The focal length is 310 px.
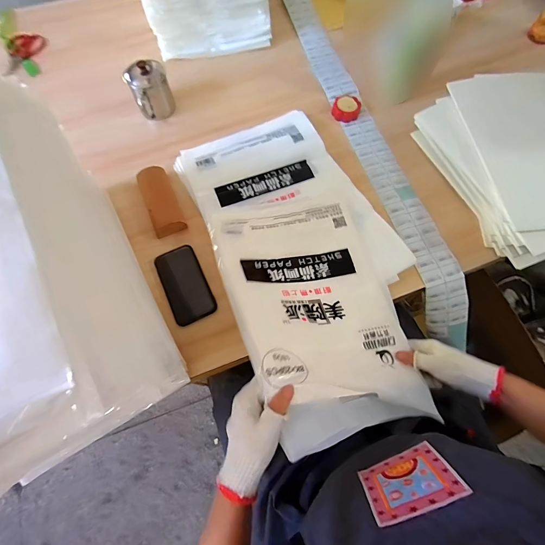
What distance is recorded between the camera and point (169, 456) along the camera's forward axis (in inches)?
46.47

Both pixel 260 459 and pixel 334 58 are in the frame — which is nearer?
pixel 260 459

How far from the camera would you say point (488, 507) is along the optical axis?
0.771 ft

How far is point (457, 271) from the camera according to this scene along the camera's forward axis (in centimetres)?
59.1

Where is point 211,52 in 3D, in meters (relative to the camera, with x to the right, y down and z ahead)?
(-0.163, -0.593, 0.848)

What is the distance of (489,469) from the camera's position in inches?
10.52

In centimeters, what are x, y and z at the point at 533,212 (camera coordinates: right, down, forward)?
(60.4, -13.9, 72.6)

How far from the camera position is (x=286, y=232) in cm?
59.1

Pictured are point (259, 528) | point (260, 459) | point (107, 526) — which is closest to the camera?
point (260, 459)

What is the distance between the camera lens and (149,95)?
70.6 cm

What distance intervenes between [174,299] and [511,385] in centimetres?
53.3

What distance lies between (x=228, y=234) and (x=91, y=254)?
0.753ft

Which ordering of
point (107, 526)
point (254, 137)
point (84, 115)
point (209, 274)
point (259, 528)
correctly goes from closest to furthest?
point (259, 528), point (209, 274), point (254, 137), point (84, 115), point (107, 526)

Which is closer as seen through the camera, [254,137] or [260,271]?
[260,271]

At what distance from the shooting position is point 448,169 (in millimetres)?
656

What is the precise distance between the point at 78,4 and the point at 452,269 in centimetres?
120.8

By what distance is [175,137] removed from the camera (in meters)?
0.755

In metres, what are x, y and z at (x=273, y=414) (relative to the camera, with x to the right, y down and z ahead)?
(0.001, 0.158, 0.349)

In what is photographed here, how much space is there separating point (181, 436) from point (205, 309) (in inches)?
34.71

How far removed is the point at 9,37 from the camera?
0.874 metres

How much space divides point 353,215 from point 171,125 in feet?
1.648

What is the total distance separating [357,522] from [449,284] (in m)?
0.457
